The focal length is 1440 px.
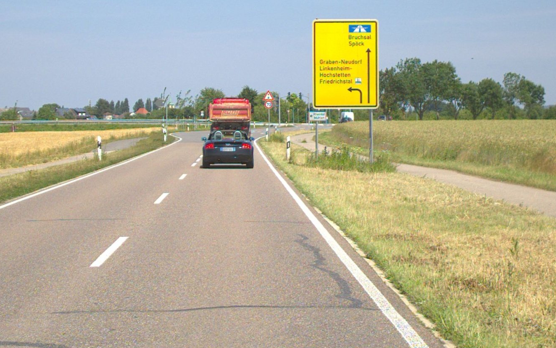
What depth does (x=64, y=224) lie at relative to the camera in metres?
21.7

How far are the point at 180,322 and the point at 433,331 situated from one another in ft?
6.37

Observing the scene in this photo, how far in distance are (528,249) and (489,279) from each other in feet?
12.8

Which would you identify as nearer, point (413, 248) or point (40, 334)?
point (40, 334)

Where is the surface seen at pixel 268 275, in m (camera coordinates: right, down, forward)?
(-0.09, 1.02, 14.55)

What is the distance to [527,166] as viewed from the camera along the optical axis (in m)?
48.9

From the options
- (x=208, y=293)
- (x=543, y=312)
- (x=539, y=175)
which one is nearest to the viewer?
(x=543, y=312)

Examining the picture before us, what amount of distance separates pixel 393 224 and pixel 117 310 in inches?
402

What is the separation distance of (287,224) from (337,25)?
91.6ft

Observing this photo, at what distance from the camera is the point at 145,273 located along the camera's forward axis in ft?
48.2

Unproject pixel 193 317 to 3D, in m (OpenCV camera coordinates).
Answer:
(-0.66, 1.12, 11.37)

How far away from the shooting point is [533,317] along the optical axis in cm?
1128

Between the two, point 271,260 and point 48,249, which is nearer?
point 271,260

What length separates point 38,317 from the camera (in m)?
11.4

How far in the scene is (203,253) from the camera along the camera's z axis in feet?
56.0

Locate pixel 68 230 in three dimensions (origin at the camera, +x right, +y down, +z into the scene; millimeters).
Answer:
(-3034, 810, 20794)

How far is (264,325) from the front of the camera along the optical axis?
10.9 m

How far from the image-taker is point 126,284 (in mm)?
13711

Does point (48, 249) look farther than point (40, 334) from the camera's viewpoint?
Yes

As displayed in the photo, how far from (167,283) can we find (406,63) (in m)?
36.2

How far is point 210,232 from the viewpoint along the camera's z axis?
20.0 meters

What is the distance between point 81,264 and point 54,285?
2.04 meters

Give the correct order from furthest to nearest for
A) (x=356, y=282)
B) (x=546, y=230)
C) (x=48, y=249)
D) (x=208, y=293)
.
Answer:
(x=546, y=230), (x=48, y=249), (x=356, y=282), (x=208, y=293)
